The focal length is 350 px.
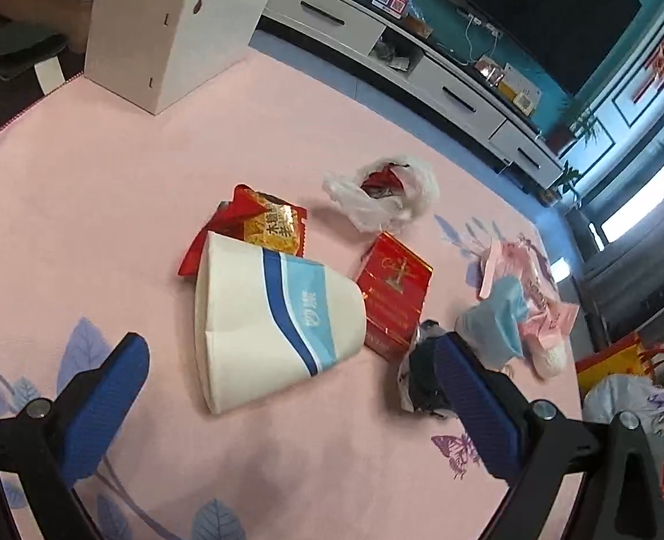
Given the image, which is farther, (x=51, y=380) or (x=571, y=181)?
(x=571, y=181)

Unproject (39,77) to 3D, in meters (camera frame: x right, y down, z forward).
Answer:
(-0.260, -0.170, 0.197)

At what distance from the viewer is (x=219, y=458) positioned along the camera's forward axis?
0.508 feet

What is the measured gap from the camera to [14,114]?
169 millimetres

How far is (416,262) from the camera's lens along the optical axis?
28.1 centimetres

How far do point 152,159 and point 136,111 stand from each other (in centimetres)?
6.1

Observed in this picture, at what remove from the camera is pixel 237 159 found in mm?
271

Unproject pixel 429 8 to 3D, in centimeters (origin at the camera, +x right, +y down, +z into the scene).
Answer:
(57.7, -136.8, 145.5)

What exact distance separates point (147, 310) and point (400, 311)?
0.165 m

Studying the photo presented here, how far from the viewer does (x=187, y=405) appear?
0.161 meters

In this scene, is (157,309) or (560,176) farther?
(560,176)

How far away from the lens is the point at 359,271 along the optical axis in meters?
0.254

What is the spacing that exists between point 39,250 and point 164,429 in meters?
0.124

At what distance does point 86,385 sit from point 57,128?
23.1 centimetres

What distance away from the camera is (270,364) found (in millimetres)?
165

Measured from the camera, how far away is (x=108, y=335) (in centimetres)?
15.5

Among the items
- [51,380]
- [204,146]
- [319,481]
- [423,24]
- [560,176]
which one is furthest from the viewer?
[560,176]

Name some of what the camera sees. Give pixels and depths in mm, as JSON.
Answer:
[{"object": "white plastic bag", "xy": [383, 195], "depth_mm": 280}, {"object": "red snack wrapper", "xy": [258, 218], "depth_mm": 210}, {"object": "crushed white paper cup", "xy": [268, 320], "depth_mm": 170}, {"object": "blue face mask", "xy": [498, 320], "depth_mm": 262}, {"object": "pink tablecloth", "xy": [74, 211], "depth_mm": 173}, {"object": "dark crumpled wrapper", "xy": [420, 373], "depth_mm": 198}]
